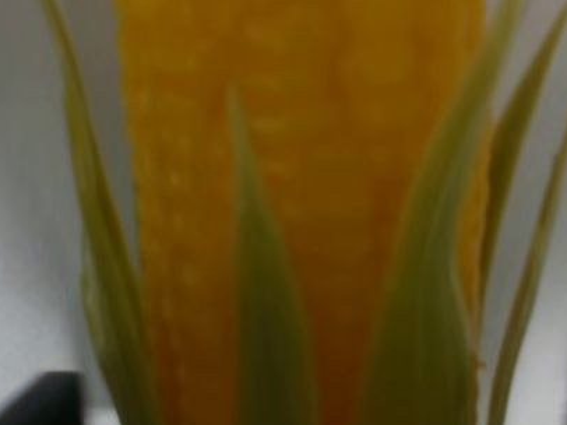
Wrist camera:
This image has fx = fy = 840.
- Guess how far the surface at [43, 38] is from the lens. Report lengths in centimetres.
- approximately 11.1 centimetres
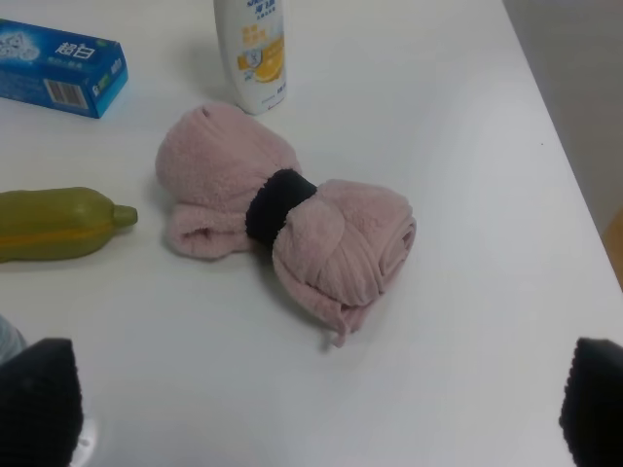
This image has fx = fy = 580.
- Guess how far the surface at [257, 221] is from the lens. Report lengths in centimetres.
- approximately 40.2 centimetres
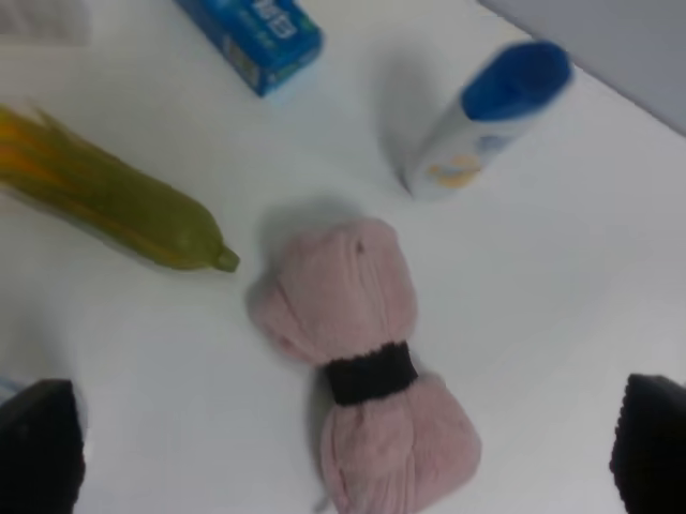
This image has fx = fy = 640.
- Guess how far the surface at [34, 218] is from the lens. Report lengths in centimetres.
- approximately 43.6 centimetres
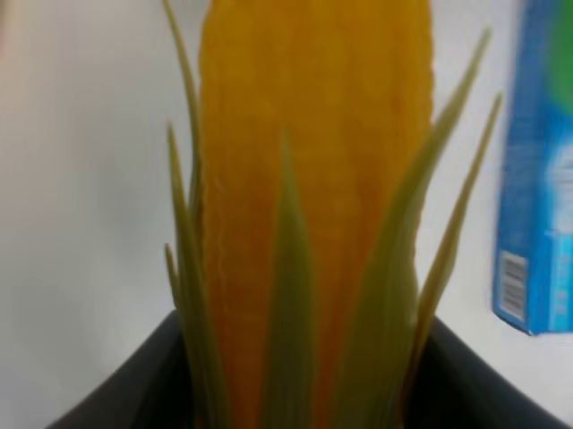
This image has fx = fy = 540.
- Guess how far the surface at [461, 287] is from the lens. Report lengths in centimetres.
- approximately 32.0 centimetres
